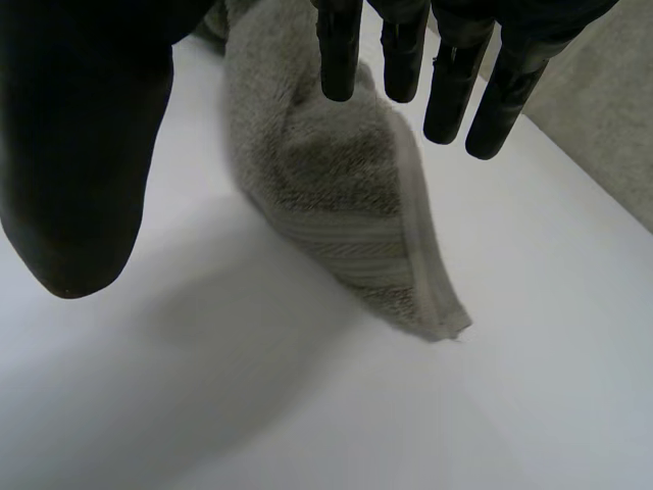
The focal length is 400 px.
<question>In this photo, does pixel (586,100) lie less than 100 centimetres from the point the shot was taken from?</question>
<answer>yes</answer>
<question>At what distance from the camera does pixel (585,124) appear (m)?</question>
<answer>0.592 metres</answer>
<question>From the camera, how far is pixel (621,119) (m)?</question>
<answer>0.560 metres</answer>
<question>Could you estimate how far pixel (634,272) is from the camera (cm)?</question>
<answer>49.0 centimetres</answer>
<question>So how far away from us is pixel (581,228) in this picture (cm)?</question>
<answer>50.0 centimetres</answer>
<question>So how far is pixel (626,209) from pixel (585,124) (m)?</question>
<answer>0.139 metres</answer>
